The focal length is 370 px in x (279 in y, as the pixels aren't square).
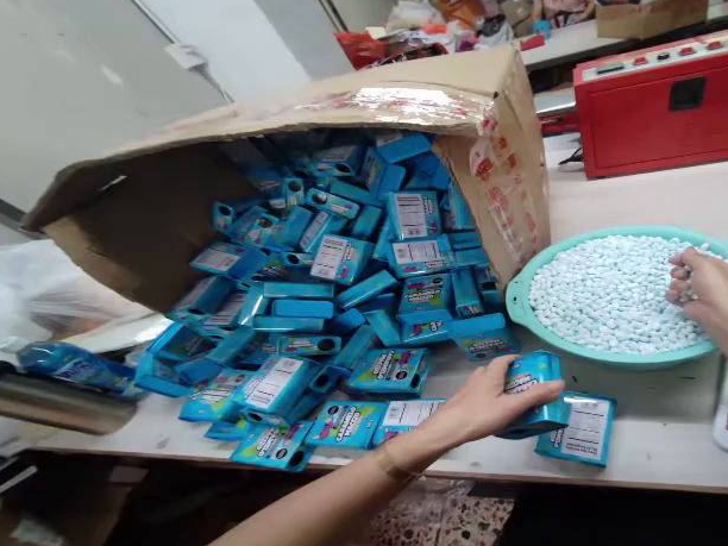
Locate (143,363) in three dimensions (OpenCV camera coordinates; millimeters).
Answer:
(-379, 230, 873)

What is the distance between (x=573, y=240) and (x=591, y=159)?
418 millimetres

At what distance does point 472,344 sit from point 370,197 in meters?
0.38

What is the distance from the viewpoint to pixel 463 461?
1.443ft

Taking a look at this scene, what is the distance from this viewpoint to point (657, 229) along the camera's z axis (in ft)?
1.55

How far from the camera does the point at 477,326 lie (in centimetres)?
49.9

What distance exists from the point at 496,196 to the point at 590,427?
1.244 feet

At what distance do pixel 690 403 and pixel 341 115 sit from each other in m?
0.55

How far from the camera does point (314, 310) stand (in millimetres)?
619

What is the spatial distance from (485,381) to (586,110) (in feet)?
2.47

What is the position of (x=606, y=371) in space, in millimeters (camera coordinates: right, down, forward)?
(304, 170, 406)

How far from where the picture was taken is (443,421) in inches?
11.98

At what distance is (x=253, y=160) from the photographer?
925mm

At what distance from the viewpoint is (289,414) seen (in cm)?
58.7

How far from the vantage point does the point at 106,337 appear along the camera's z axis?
1021 mm

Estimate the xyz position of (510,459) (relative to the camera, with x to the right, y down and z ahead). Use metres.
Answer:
(0.168, 0.305, 0.408)

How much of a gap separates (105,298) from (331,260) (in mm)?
638

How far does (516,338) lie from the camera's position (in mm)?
521
